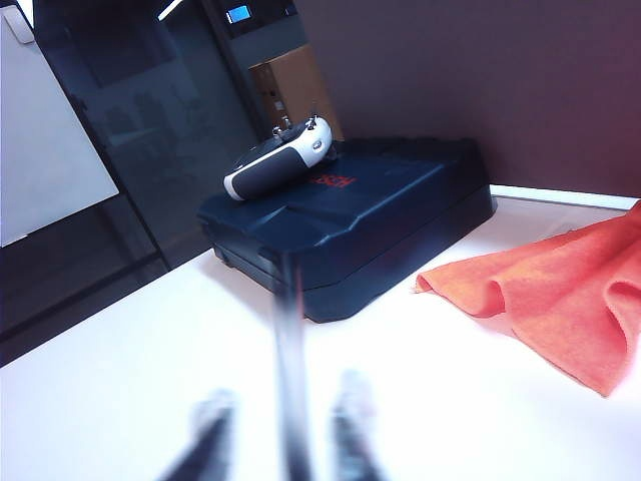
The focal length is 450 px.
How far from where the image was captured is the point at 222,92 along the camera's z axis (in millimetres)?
2908

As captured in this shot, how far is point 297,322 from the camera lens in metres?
0.494

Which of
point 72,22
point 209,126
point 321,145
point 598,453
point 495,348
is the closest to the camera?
point 598,453

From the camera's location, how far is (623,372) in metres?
0.292

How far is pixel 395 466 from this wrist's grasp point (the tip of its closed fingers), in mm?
235

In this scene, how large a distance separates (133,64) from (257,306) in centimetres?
249.6

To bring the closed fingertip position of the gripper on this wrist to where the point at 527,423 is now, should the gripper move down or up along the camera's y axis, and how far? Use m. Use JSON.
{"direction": "down", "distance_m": 0.079}

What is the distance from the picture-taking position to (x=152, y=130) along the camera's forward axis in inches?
105.42

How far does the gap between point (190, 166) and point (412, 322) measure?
2.639m

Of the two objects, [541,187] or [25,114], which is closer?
[541,187]

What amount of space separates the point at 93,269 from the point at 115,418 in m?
2.311

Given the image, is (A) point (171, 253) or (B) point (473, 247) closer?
(B) point (473, 247)

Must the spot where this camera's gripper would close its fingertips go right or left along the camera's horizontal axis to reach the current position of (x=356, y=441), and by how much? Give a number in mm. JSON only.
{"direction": "right", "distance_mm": 30}

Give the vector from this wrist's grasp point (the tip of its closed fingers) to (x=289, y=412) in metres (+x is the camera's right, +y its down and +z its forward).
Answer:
(-0.021, 0.106, 0.280)

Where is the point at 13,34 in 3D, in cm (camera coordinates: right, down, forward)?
(-123.6, -80.8, 179.2)

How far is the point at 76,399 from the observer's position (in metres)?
0.521

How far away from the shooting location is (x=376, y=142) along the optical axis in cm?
67.5

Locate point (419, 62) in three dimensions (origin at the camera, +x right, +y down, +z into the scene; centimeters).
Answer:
(11.1, -21.1, 54.7)

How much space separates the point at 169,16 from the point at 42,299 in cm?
173.7

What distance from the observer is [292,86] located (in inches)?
101.87

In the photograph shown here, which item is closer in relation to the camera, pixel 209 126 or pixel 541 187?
pixel 541 187

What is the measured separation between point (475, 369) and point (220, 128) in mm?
2818

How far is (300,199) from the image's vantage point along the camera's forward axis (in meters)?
0.559

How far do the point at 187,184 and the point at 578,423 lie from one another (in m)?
2.788

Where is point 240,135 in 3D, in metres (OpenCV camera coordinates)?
(-0.565, -0.682, 3.014)

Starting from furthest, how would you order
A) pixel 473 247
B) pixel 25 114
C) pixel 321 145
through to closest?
1. pixel 25 114
2. pixel 321 145
3. pixel 473 247

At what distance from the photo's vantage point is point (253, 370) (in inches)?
17.57
